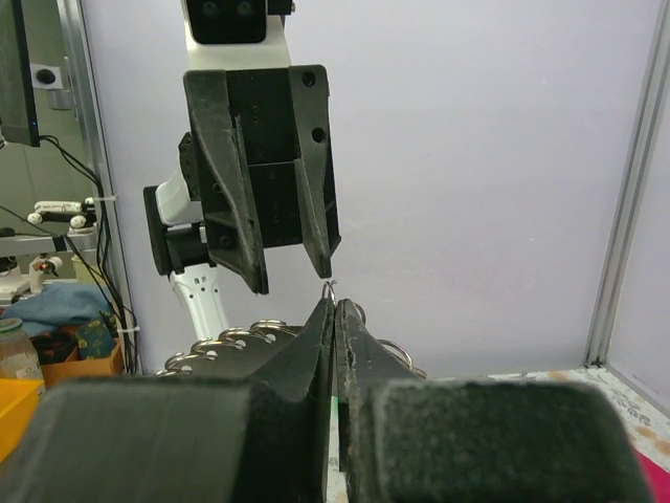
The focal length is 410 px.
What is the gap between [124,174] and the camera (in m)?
0.734

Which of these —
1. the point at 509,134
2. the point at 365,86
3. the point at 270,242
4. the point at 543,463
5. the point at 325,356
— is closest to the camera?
the point at 543,463

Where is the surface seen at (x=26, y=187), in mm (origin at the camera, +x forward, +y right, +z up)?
(2086, -1608, 356)

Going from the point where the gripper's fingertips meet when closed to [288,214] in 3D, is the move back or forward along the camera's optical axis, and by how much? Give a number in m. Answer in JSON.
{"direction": "forward", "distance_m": 0.095}

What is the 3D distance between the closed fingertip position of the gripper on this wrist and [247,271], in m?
0.056

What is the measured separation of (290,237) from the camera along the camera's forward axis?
25.0cm

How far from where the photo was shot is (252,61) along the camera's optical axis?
22.4 cm

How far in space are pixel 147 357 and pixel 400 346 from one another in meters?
0.537

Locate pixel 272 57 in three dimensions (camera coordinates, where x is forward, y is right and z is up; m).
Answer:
(0.228, -0.037, 0.111)

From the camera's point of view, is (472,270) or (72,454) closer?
(72,454)

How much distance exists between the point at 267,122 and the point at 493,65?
0.665 m

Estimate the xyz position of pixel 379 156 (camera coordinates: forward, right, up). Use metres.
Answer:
(0.772, 0.077, 0.187)

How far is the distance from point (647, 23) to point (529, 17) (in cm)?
22.5

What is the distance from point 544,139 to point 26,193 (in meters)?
2.399

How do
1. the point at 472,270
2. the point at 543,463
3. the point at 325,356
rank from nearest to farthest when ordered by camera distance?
the point at 543,463, the point at 325,356, the point at 472,270

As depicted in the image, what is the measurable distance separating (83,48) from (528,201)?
2.776ft

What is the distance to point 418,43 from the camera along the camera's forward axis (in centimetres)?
71.7

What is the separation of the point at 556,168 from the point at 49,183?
2.323 m

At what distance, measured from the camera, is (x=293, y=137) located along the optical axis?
227 mm

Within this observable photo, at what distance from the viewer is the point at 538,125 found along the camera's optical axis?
77.9cm

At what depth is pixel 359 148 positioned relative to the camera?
0.764 meters

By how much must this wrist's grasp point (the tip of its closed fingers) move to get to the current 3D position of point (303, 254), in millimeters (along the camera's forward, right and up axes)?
(673, -71, 23)

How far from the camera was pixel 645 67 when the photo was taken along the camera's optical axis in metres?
0.763

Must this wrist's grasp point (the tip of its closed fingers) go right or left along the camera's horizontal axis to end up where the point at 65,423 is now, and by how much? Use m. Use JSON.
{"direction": "left", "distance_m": 0.021}

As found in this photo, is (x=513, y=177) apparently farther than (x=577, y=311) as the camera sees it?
No

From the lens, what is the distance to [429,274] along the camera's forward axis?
85.6 cm
